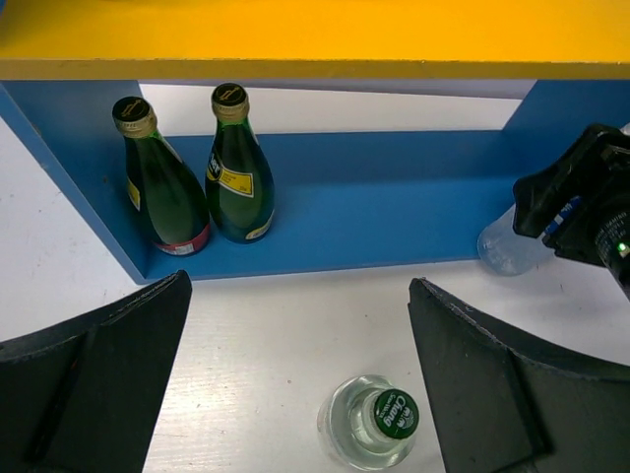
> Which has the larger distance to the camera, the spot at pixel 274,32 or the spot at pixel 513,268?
spot at pixel 513,268
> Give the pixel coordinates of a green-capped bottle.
372,424
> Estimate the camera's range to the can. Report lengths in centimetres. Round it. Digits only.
not in this picture
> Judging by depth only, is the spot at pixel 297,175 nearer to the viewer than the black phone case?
not in this picture
